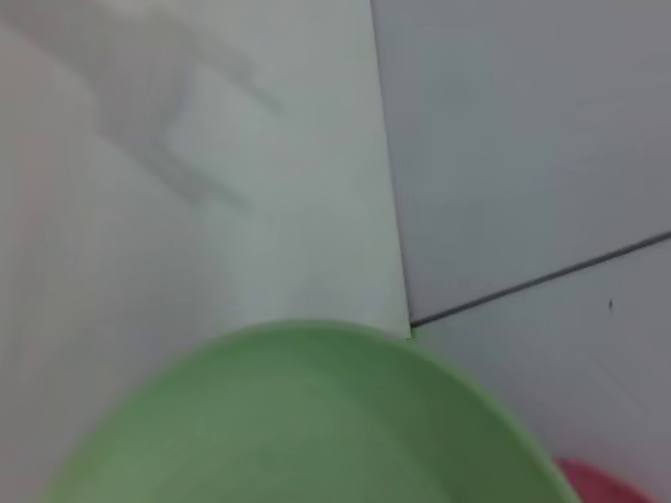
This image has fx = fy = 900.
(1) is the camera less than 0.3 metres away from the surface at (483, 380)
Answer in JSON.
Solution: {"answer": false}
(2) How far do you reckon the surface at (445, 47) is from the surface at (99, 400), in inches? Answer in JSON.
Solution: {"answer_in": 12.0}
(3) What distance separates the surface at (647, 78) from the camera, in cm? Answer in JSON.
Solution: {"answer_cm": 44.6}
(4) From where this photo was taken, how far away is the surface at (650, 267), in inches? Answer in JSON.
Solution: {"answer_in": 16.9}
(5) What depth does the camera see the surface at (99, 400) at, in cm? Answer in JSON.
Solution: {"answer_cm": 40.0}
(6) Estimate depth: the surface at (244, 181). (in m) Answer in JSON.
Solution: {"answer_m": 0.499}
